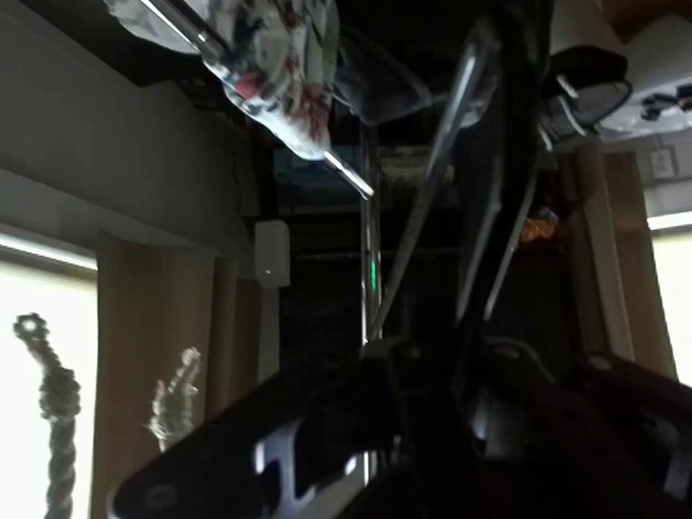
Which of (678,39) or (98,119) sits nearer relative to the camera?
(98,119)

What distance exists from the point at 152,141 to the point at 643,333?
189.5 centimetres

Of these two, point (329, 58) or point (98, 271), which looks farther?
point (98, 271)

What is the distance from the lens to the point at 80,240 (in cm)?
138.0

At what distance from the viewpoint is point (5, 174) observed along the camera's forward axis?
1.207 metres

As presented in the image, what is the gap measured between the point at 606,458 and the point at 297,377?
0.057 metres

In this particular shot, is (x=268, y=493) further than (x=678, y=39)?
No

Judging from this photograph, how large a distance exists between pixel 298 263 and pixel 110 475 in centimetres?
116.1

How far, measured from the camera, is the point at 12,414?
3.636 ft

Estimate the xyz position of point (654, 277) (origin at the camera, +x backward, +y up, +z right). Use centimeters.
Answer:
(-213.9, -6.7, 116.4)

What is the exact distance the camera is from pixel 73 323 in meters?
1.304

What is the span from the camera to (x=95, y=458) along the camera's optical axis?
3.698 ft

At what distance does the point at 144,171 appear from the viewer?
65.79 inches

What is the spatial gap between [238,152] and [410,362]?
2.207m

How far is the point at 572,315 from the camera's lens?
7.776ft

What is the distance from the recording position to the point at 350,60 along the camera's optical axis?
2.221 ft

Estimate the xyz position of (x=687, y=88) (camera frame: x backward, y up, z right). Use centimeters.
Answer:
(-175.7, 53.0, 105.7)

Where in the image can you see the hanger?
[511, 149]
